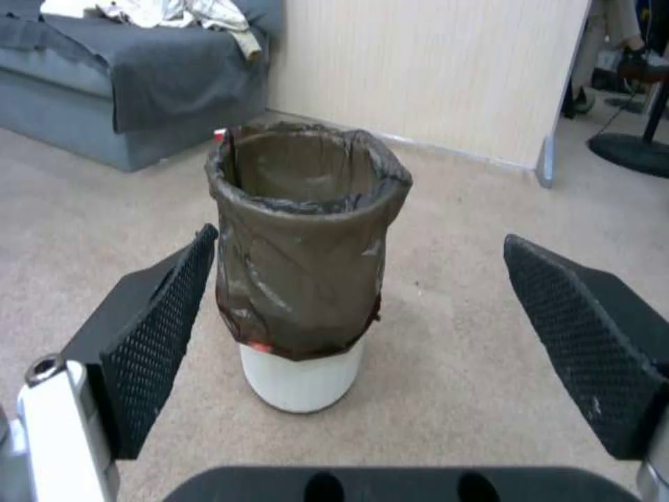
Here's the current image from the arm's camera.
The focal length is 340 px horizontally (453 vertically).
camera to the bin near (305,258) distance pls
In m, please.
around 0.375 m
Find the distance between the spot at (490,24) and the camera. In m, please.
around 1.240 m
Report the depth difference of the spot at (87,201) with respect to the spot at (502,423). In m, please.
around 0.348 m
How far do you reckon the bin near (305,258) is from the spot at (502,423) in m?
around 0.361 m
